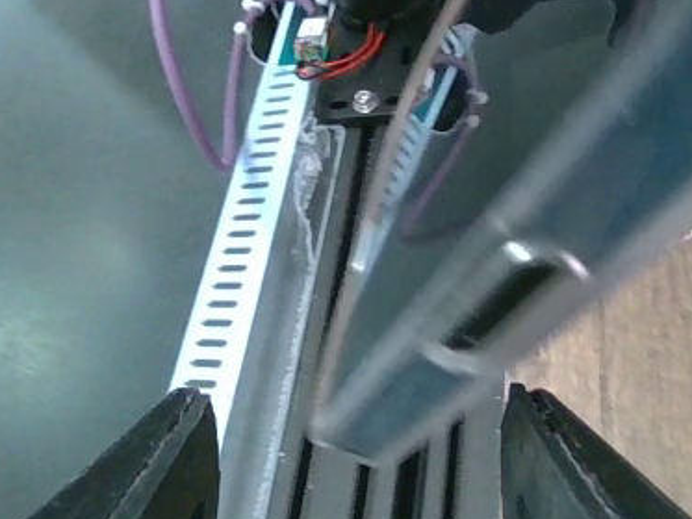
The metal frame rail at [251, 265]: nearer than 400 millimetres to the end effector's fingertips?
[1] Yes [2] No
[1] Yes
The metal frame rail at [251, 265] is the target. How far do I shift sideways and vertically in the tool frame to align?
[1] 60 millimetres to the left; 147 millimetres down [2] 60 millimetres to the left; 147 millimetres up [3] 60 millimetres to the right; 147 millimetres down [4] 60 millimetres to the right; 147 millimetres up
[1] 60 millimetres to the left; 147 millimetres down
